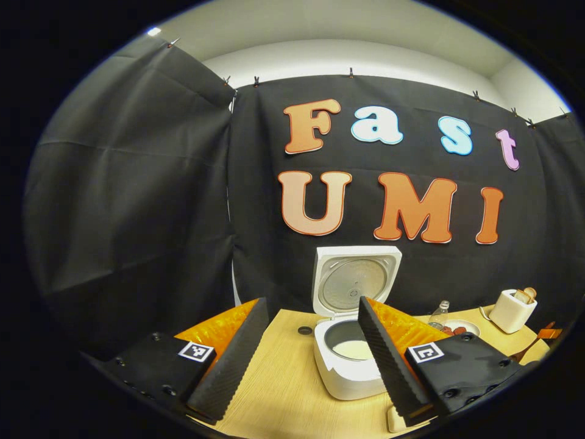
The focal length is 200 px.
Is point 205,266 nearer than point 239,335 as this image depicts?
No

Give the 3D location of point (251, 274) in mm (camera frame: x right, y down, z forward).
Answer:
(-221, 323, 973)

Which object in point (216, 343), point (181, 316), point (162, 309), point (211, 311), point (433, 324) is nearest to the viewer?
point (216, 343)

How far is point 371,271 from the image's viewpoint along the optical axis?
1.479 ft

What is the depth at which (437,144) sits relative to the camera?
617 mm

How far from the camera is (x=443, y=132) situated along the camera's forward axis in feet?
1.965

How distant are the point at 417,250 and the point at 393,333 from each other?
29.76 inches

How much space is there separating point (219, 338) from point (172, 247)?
2.222 ft

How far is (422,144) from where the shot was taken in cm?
64.2

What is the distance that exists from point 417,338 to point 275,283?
979mm

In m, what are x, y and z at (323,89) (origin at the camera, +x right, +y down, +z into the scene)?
(0.136, -0.754, 0.776)

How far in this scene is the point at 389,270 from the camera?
0.448 m

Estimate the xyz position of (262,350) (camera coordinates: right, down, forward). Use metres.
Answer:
(-0.112, 0.473, 0.486)

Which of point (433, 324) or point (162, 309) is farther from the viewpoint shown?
point (162, 309)

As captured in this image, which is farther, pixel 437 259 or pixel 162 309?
pixel 437 259

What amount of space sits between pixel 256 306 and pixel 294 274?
2.628ft

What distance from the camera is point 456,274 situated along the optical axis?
2.018 feet

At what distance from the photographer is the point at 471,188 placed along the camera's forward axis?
0.575 m

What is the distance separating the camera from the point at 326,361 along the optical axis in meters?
0.306

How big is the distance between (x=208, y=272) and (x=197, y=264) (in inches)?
3.11

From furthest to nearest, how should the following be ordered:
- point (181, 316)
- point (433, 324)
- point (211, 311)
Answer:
1. point (211, 311)
2. point (181, 316)
3. point (433, 324)

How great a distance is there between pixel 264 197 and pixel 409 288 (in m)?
0.825

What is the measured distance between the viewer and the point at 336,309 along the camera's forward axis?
0.479 m
